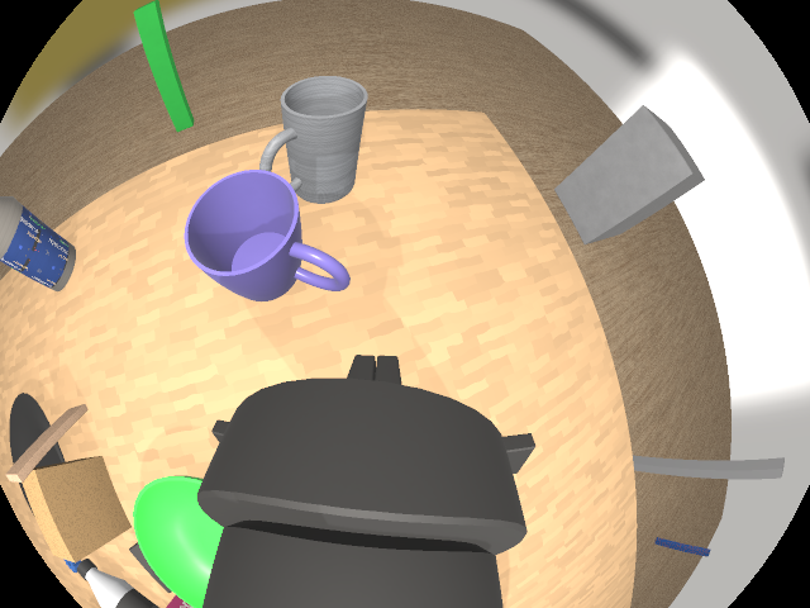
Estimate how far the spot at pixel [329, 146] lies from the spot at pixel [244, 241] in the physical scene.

11.3 centimetres

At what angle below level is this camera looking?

69 degrees

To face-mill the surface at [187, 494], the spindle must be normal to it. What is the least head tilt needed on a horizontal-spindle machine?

54 degrees

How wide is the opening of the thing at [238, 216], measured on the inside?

7.5 centimetres

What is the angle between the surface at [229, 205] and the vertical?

3 degrees

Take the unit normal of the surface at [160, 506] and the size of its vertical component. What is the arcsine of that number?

41 degrees

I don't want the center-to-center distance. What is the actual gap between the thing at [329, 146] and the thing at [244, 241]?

0.5 centimetres

